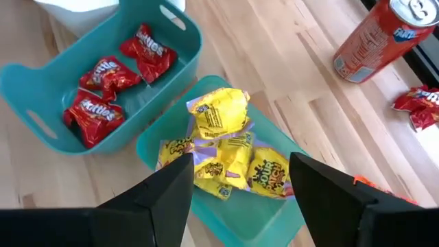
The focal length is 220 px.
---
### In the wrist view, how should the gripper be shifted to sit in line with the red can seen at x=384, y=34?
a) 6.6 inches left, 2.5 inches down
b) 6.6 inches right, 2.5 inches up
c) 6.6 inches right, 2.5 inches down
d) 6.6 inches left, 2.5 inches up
b

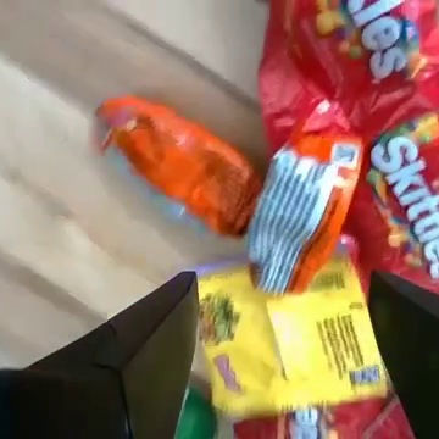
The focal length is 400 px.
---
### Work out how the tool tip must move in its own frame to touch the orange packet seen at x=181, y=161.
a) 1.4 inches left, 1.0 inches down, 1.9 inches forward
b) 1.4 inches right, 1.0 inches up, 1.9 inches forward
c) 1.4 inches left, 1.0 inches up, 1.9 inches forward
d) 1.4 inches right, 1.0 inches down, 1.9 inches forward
c

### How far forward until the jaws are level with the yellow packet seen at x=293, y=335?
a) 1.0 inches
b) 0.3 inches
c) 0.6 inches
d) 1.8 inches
d

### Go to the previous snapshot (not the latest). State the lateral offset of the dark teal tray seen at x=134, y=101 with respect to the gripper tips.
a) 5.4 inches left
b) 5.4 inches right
a

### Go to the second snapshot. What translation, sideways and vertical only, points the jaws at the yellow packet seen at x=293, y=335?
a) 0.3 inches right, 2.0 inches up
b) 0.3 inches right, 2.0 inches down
b

